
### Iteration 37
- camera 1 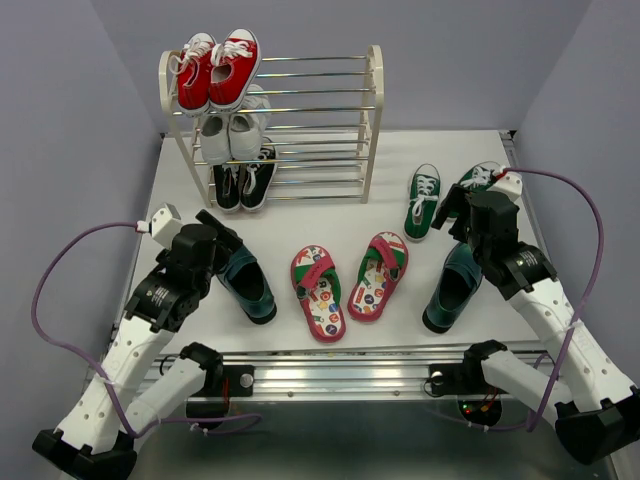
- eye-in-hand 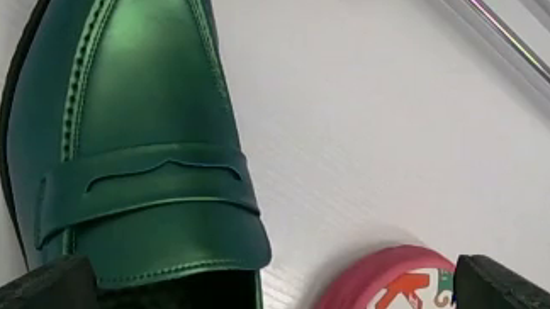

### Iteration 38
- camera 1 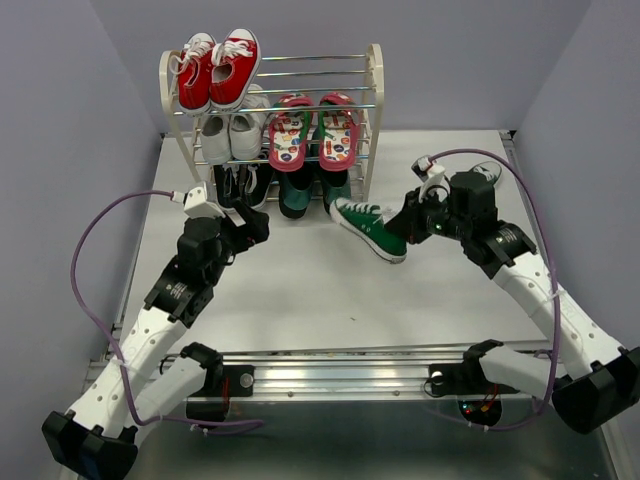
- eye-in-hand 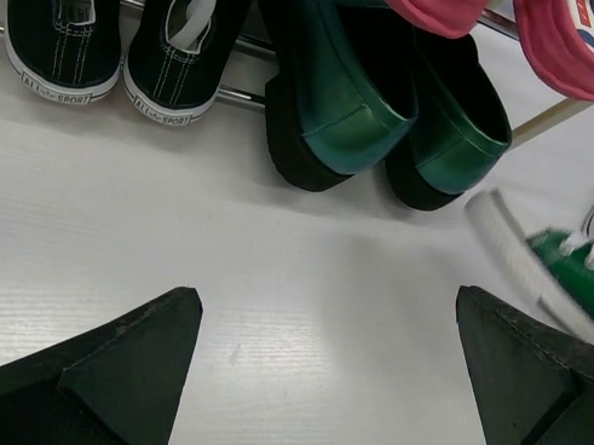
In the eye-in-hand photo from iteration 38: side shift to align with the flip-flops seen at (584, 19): right: 15.2 centimeters
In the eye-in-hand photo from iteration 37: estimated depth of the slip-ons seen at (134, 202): 26.9 centimeters
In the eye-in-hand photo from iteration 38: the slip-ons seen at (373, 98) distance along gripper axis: 18.9 centimeters
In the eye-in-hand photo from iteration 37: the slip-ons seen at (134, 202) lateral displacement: left: 6.0 centimeters
